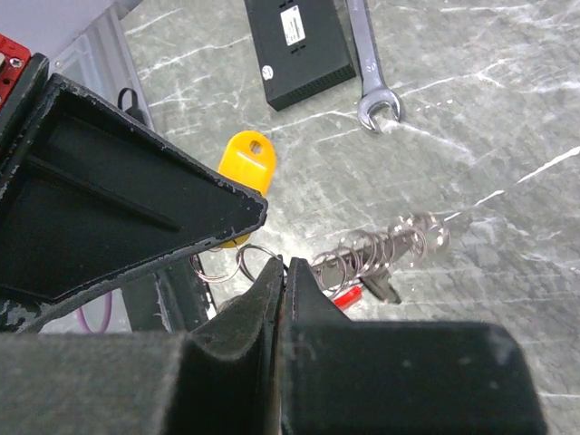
The distance between the lens and the surface at (488, 151) is 0.354 m.
The camera sees the fob located at (247, 162) at a depth of 0.159 m.
The surface at (208, 284) appears at a camera distance of 0.458 m.
Between the surface at (30, 200) and the surface at (437, 172), the one that comes first in depth is the surface at (30, 200).
The z-distance from the camera to the surface at (252, 64) is 0.487 m.
From where the picture was taken, the surface at (479, 58) is about 0.372 m away.
The straight-line distance between the fob located at (247, 162) and the surface at (252, 64) is 0.369 m.
The segment joining the surface at (393, 67) and the surface at (437, 172) has a length of 0.125 m.
